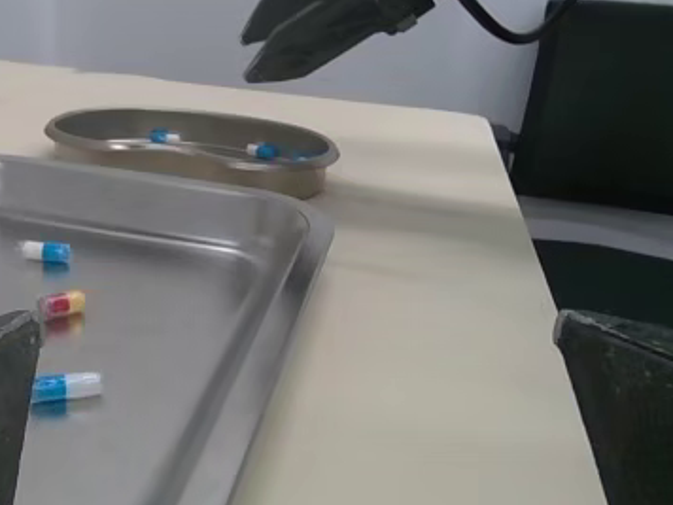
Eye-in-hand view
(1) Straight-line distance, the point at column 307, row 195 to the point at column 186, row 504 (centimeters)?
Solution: 27.9
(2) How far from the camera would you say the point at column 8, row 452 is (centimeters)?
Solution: 8.3
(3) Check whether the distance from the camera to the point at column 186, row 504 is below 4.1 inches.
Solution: nope
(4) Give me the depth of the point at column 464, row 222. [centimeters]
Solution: 42.7
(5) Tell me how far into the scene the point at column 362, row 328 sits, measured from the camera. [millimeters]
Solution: 303
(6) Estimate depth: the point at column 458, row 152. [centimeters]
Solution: 57.5
